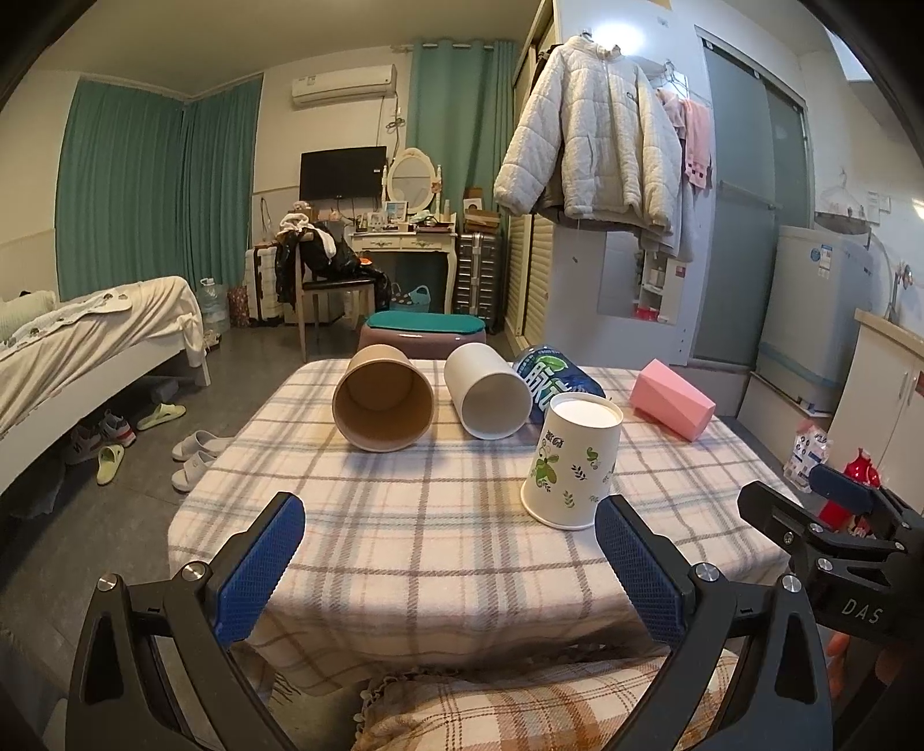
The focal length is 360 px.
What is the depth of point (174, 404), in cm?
135.3
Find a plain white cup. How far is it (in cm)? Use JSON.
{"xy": [488, 390], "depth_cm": 32.2}
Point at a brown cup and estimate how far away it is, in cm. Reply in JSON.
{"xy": [383, 399], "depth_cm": 36.0}
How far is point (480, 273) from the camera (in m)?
2.312
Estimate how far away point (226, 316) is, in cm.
244.2
